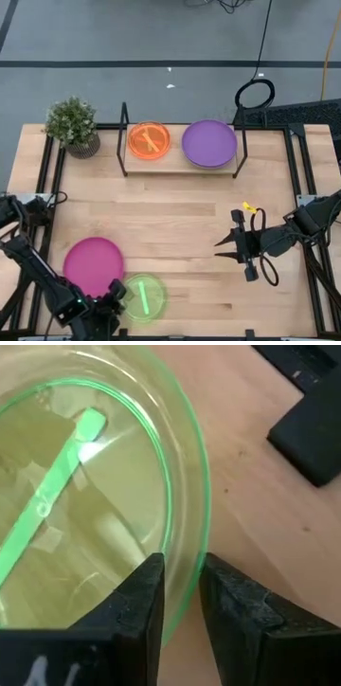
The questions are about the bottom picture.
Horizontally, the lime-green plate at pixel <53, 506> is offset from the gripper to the left.
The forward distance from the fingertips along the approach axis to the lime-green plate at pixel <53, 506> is 3 centimetres.
